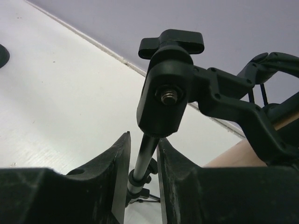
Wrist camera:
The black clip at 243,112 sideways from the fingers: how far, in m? right: 0.072 metres
